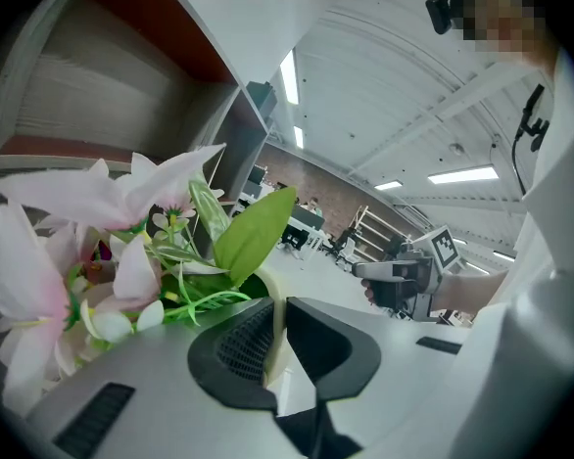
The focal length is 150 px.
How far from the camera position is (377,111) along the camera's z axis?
1701 millimetres

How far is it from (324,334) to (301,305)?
0.095 ft

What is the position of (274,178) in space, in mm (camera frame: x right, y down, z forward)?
(-409, -1744, 4860)

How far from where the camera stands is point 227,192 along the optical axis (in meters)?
0.512

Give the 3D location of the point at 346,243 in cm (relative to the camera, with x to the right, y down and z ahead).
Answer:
(171.5, 40.3, 414.6)

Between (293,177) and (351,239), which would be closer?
(351,239)

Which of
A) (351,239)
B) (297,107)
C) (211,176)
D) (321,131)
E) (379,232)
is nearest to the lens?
(211,176)

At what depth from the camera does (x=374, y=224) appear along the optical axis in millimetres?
4598

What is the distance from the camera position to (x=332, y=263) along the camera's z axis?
3829 mm

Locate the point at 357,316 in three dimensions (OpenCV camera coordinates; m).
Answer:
(0.039, 0.048, 0.072)

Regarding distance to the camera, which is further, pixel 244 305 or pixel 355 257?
pixel 355 257

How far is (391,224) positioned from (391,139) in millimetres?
3396

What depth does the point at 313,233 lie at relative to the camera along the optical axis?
2.499 metres

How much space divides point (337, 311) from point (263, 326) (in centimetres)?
4.8

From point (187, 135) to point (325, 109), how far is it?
10.097 feet

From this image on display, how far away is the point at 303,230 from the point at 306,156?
3007mm

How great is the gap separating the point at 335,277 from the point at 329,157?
3.701m

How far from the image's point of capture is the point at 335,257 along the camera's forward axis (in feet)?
14.270

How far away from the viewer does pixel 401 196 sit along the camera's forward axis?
4.054 metres

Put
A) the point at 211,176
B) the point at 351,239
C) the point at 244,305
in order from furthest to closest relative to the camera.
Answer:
the point at 351,239
the point at 211,176
the point at 244,305

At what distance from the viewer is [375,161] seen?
3168 mm

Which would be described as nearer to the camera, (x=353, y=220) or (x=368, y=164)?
(x=368, y=164)

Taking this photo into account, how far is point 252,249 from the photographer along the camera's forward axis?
102 millimetres
